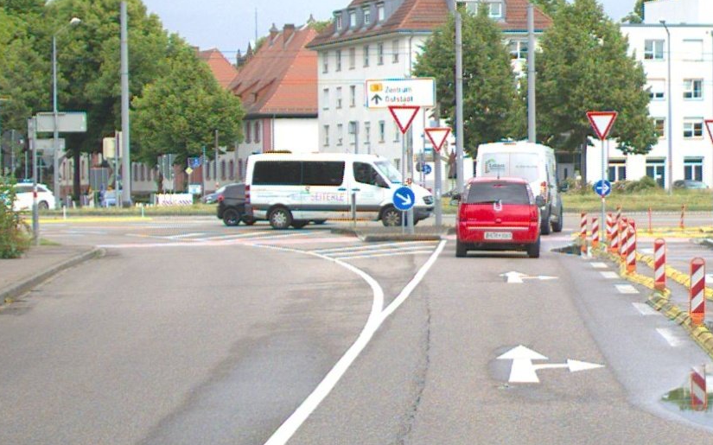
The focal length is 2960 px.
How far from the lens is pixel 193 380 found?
2126cm

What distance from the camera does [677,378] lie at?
21336 millimetres

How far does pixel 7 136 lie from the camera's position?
206 feet

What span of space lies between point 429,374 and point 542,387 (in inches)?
66.4

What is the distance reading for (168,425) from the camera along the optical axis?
1752cm

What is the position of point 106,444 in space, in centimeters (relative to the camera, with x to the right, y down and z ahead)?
(-138, 121, 1636)

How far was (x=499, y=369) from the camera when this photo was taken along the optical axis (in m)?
22.0

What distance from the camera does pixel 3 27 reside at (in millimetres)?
33999

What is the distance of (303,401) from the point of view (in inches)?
759

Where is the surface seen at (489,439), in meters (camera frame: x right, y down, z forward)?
(0.73, 1.19, 16.36)

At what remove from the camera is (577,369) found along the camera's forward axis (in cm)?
2198

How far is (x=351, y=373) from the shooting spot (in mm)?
21954

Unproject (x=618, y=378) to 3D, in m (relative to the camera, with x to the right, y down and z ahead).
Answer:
(1.87, 1.11, 21.13)
